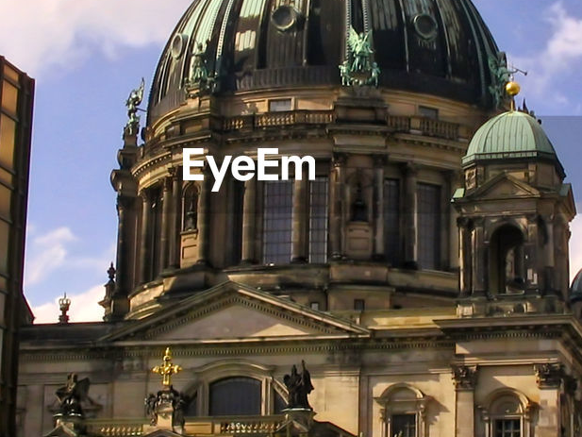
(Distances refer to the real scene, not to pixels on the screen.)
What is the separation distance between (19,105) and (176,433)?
20.3 m

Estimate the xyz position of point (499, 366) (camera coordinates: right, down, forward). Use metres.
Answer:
(8.62, 6.12, 78.73)

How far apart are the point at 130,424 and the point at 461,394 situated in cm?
1363

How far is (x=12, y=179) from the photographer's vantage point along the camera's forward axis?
56.9m

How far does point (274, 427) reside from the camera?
7486 centimetres

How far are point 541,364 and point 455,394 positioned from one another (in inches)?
155

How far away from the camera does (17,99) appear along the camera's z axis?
57.8 meters

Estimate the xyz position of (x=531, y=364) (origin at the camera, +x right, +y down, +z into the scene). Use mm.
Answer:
(9893, 6012, 78325)

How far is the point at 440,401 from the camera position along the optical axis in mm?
79949

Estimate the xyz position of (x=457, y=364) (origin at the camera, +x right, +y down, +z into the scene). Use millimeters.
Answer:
(6878, 6055, 78952)

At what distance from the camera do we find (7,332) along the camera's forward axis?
2201 inches

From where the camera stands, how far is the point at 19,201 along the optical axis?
5722cm

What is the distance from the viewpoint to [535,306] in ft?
259

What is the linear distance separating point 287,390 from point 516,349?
9.60m

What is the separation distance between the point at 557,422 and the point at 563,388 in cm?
246

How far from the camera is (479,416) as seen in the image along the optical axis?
78.5 m

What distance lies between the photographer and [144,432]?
3003 inches
